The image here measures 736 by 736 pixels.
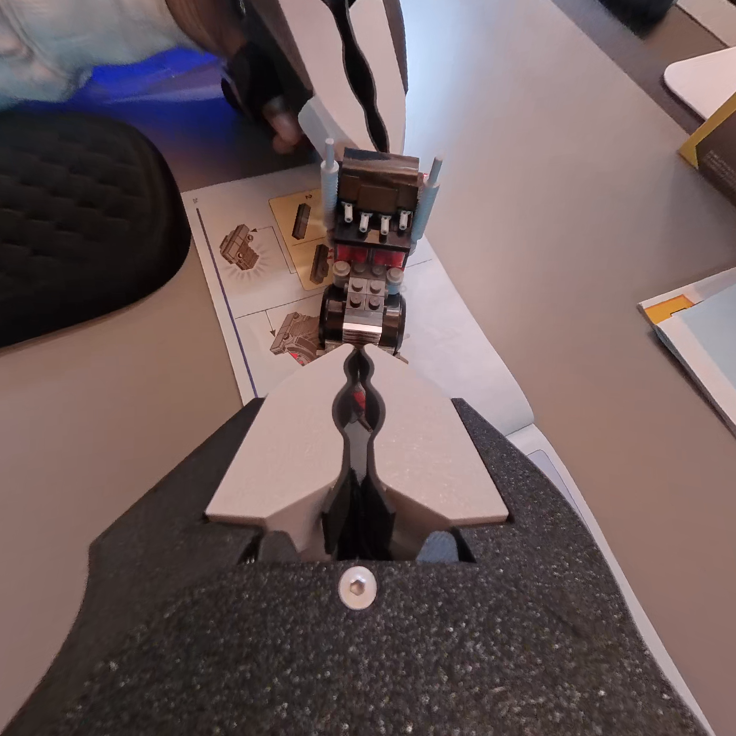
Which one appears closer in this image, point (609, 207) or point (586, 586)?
point (586, 586)

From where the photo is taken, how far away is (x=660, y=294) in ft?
0.631

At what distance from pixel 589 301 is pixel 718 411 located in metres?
0.083

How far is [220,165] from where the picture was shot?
0.198 m

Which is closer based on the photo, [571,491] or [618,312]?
[571,491]

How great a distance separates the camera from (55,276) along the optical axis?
0.141 m

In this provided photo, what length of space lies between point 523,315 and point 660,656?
0.155 metres

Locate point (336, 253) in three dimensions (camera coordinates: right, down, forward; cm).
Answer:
(-1.4, -5.1, 14.1)

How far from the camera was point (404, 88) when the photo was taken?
161 millimetres

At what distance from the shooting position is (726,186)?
0.224 metres

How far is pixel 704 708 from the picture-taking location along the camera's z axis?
4.85 inches

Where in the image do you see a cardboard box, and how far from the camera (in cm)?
[720,151], 22.0 cm

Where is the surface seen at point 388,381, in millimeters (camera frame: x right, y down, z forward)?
(7, 4, 103)

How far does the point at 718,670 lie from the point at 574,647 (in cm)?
15.9

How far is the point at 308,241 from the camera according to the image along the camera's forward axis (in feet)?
0.602

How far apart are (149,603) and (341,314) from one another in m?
0.116

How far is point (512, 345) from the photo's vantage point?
0.172 meters

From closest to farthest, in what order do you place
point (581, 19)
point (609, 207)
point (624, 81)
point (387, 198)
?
point (387, 198), point (609, 207), point (624, 81), point (581, 19)
